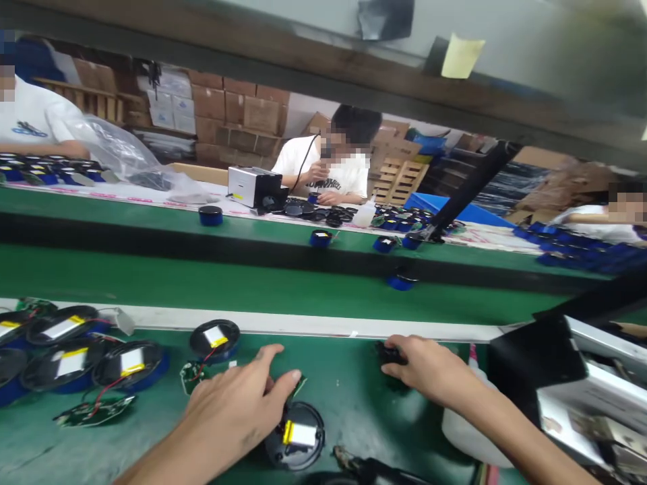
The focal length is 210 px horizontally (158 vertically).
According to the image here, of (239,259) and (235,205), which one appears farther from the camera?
(235,205)

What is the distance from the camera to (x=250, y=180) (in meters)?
0.656

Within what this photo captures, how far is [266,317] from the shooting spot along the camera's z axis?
0.344m

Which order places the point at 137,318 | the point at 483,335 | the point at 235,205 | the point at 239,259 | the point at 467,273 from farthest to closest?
the point at 235,205
the point at 467,273
the point at 239,259
the point at 483,335
the point at 137,318

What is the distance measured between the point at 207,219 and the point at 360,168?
2.554ft

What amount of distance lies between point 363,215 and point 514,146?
428 mm

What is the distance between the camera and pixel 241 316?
13.18 inches

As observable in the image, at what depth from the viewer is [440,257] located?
0.686m

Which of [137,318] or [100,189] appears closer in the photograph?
[137,318]

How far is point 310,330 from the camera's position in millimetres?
346

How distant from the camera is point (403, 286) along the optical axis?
49.4 centimetres

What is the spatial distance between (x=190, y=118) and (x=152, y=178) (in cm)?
269.3

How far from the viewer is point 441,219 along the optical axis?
71.1 cm

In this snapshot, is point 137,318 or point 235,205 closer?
point 137,318

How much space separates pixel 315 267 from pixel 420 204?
117.1 centimetres

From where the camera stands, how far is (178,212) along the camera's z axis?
62.6 cm

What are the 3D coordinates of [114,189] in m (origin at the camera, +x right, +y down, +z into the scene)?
(-0.659, -0.219, 0.635)

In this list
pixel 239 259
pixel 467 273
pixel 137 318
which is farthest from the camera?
pixel 467 273

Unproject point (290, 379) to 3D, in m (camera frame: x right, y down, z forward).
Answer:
(-0.037, 0.200, 0.231)

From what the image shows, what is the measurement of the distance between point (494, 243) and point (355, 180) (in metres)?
0.698

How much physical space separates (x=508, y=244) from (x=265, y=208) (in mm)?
1022

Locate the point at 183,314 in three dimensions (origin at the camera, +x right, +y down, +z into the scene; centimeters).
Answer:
(-22.2, 15.2, 32.4)

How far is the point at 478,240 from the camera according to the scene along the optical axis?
0.906 meters
